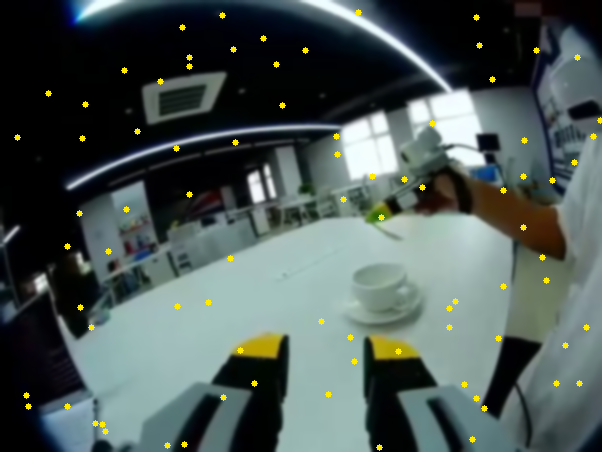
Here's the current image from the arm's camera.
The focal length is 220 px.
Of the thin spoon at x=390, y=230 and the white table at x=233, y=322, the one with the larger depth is the thin spoon.
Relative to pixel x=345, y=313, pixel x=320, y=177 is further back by 5.87 m.
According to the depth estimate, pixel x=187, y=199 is 4.75 m from the camera.
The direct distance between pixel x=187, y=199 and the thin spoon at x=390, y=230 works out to 5.10 m.
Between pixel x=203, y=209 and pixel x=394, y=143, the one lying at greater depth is pixel x=203, y=209.
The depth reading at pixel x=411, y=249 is 0.57 m.
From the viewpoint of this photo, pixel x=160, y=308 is 0.61 m away.
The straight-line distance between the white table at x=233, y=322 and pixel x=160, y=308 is 0.40 m.
